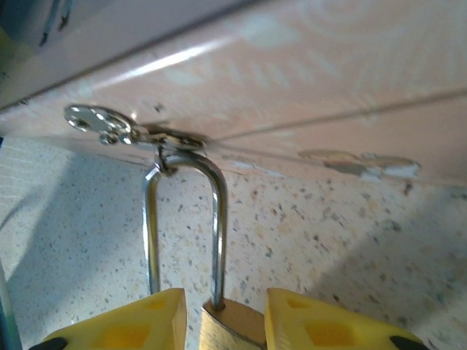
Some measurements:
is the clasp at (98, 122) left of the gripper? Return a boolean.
True
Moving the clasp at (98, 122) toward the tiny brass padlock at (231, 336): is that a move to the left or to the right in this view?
Right.
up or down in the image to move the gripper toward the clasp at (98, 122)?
Up.
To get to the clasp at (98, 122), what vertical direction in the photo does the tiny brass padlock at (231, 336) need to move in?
Up.
